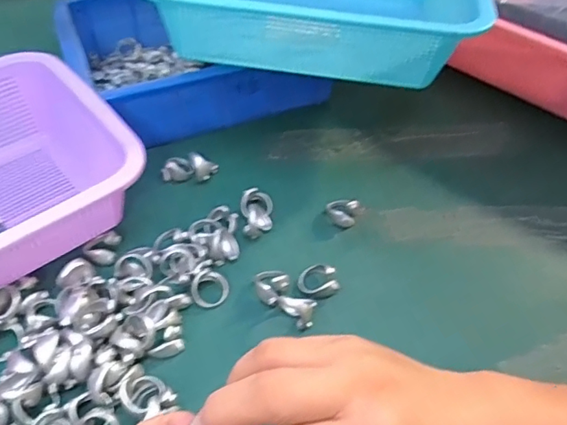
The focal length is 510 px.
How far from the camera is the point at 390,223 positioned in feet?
1.34

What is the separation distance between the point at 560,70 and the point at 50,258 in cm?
45.4

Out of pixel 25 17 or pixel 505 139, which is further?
pixel 25 17

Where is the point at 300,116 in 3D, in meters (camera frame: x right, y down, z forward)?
(0.017, -0.095, 0.506)

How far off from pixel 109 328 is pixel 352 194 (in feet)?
0.71

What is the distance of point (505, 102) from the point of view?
0.51m

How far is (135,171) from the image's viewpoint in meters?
0.34

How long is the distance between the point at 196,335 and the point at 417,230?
19.2cm

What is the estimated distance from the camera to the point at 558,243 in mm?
409

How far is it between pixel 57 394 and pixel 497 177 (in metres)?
0.38

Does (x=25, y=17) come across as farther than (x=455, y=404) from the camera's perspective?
Yes

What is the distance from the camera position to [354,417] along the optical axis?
0.20m

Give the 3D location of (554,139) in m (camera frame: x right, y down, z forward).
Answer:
(0.248, -0.067, 0.479)

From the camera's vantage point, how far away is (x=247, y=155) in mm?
453

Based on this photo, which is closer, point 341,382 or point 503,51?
point 341,382

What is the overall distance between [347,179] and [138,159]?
6.94 inches

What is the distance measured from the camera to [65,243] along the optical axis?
1.204 ft

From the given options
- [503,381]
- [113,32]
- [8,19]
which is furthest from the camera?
[8,19]

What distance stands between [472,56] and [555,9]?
0.09m

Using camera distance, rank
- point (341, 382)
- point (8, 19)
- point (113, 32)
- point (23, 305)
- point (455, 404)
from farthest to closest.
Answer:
point (8, 19), point (113, 32), point (23, 305), point (455, 404), point (341, 382)

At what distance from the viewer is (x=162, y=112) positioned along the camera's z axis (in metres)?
0.42

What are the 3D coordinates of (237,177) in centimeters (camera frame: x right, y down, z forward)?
(-4.0, -3.0, 43.5)

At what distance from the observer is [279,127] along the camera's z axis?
0.49 metres
